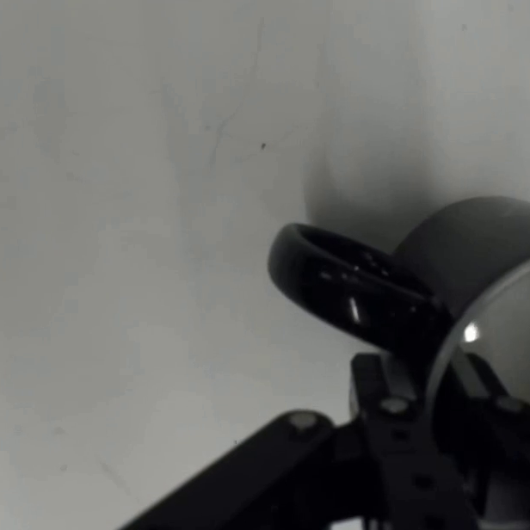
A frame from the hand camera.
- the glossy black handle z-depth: 14.9 cm
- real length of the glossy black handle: 4.9 cm
